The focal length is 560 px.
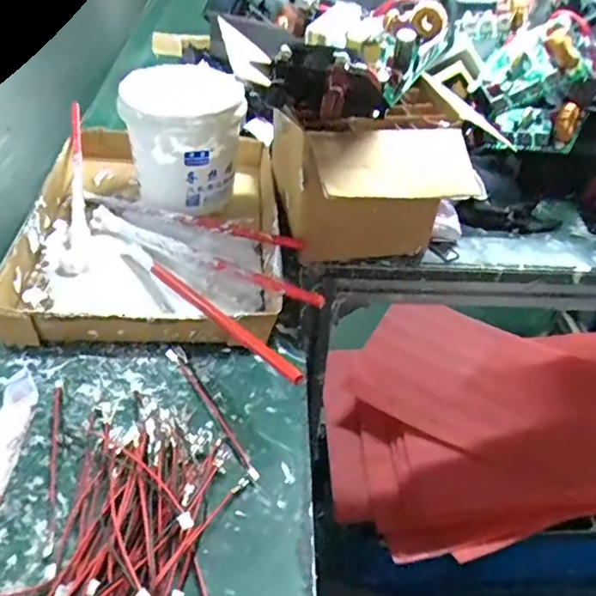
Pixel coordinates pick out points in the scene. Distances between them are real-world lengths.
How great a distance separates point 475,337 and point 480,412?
175 millimetres

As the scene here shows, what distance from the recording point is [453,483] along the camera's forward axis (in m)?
0.912

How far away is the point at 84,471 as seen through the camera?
0.387m

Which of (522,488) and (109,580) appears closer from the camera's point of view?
(109,580)

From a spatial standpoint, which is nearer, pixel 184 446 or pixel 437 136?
pixel 184 446

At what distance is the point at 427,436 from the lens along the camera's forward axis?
967 mm

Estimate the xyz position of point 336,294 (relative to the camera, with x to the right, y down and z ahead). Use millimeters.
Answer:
(41, -3, 607)

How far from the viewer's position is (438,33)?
2.092 feet

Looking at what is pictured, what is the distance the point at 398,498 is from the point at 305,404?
56.3 cm

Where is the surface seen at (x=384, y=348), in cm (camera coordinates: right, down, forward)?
(15.9, 9.2, 103.7)

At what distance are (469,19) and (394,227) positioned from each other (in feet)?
1.281

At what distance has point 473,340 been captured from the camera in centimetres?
109.4

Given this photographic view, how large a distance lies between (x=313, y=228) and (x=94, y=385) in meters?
0.238

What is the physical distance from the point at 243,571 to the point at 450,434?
0.686m

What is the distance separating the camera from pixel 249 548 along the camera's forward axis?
1.181 feet

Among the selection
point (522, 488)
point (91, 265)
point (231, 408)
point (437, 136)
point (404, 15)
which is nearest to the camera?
point (231, 408)

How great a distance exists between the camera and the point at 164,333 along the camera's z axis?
465 mm

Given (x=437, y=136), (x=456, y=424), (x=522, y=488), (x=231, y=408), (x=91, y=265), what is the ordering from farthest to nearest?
(x=456, y=424) > (x=522, y=488) > (x=91, y=265) > (x=437, y=136) > (x=231, y=408)

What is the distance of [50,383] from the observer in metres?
0.440

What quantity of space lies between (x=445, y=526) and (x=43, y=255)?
71.8 centimetres

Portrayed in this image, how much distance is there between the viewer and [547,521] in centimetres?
83.4

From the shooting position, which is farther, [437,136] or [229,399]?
[437,136]

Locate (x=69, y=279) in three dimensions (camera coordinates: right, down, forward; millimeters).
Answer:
(-212, -17, 524)
